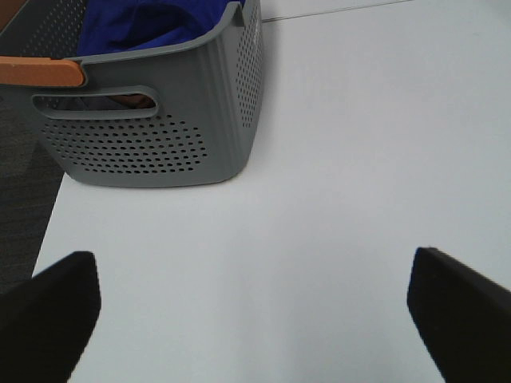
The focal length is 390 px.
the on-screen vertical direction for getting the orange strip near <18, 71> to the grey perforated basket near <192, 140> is down
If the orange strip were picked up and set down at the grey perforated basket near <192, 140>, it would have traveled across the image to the right.
